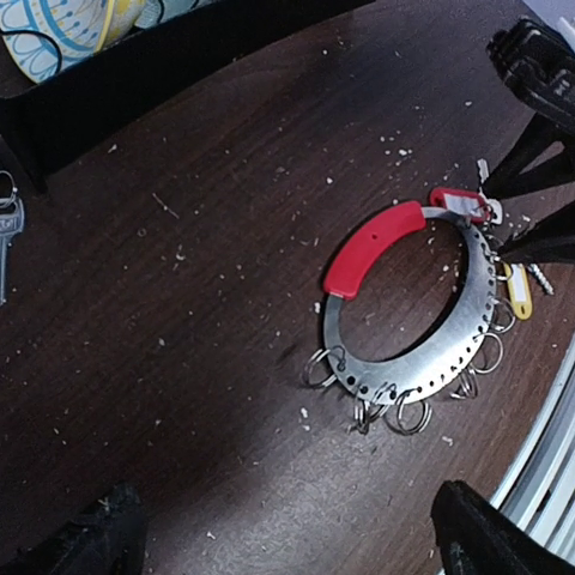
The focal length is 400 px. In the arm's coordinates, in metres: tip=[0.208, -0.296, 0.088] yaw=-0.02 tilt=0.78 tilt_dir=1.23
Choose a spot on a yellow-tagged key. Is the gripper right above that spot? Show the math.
Yellow-tagged key: at (518, 291)
Where the gripper would land: (240, 470)
Error right in the image ≈ 0.177 m
Error up in the image ≈ 0.098 m
Image right, in the arm's axes = (cos(yaw), sin(yaw)) = (cos(-0.02), sin(-0.02)) = (1.000, -0.020)
Image up, in the arm's axes = (-sin(yaw), cos(yaw)) = (0.020, 1.000)
Move = error right × image right + error up × image up = 0.177 × (1.000, -0.020) + 0.098 × (0.020, 1.000) = (0.179, 0.094) m
New position = tip + move = (0.208, -0.296) + (0.179, 0.094) = (0.387, -0.202) m
Length of the move = √(0.179² + 0.094²) = 0.202 m
Lined up (within 0.02 m)? 0.202 ≥ 0.02, so no
